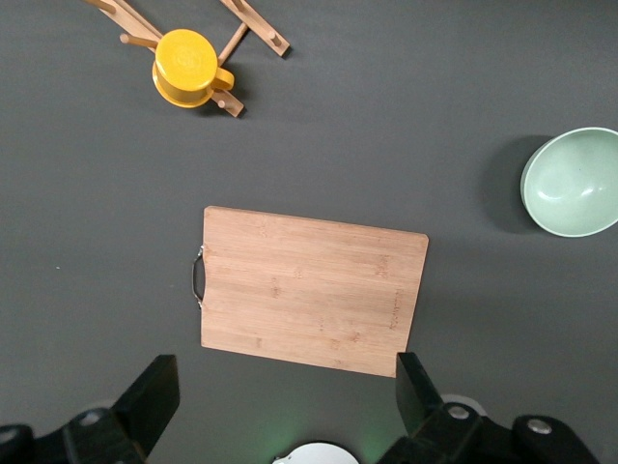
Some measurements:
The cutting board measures 12.7 inches across.
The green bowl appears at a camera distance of 19.4 inches.
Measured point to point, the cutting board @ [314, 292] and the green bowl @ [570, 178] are 15.2 inches apart.
